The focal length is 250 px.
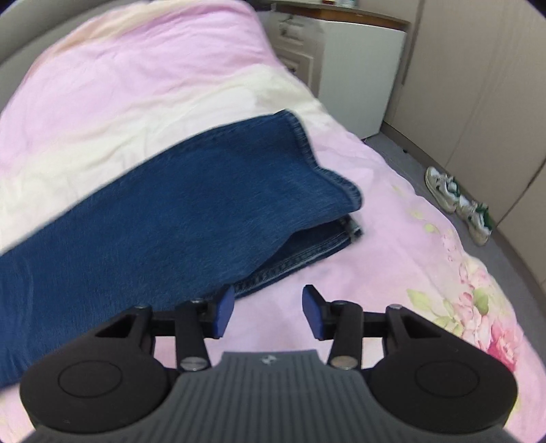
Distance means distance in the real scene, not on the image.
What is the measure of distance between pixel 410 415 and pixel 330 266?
5.87 inches

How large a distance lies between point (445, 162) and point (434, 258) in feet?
3.823

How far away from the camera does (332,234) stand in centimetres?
19.8

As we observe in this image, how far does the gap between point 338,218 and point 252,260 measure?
0.262 ft

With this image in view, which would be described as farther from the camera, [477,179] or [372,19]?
[477,179]

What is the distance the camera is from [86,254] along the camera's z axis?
17.5 cm

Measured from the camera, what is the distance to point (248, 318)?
162 millimetres

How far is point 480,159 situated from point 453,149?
154mm

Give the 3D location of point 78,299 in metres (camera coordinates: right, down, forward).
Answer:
(-0.156, 0.059, 0.153)

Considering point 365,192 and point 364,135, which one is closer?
point 365,192

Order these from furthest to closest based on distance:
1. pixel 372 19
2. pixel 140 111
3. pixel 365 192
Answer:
1. pixel 372 19
2. pixel 140 111
3. pixel 365 192

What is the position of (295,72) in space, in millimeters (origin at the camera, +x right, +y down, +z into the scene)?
(85, -612, 880)

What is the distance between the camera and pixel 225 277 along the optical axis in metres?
0.169

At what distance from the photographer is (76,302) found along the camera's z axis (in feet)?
0.496

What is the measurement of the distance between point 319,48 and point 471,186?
935mm

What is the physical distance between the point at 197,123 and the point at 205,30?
333mm

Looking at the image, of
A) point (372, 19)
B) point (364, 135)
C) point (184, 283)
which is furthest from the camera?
point (364, 135)

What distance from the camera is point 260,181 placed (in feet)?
0.736

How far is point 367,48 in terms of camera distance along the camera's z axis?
77.1 cm

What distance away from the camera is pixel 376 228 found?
0.666ft

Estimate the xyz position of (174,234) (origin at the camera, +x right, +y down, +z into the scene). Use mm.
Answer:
(-76, 7, 186)

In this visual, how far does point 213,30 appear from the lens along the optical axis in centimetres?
41.7

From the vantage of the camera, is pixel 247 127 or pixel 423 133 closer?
pixel 247 127
